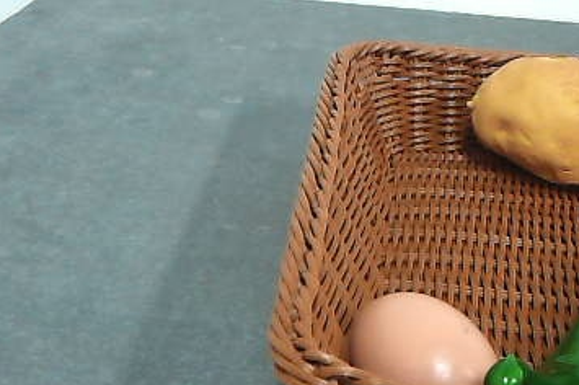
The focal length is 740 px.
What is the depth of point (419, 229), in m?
0.377
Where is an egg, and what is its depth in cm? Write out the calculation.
Location: (413, 340)
Edges: (354, 319), (489, 368)
Size in pixels = √((489 - 354)² + (368 - 319)²) = 144 px
Actual size ≈ 5.2 cm
Depth = focal length × actual size / size in pixels = 740 × 5.2 / 144 = 26.7 cm
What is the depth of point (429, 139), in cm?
44.4
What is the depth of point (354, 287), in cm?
30.7
